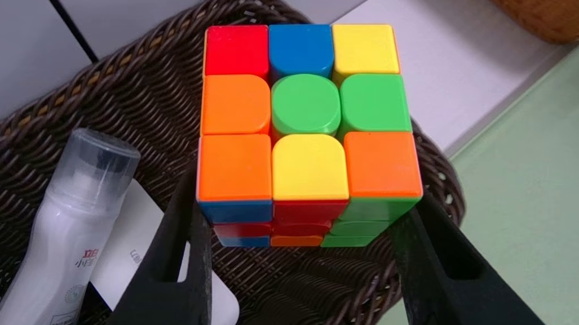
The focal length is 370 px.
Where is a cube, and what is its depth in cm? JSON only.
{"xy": [306, 130], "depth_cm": 9.8}
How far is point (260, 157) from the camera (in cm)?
9.5
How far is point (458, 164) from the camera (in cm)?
30.3
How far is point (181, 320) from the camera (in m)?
0.073
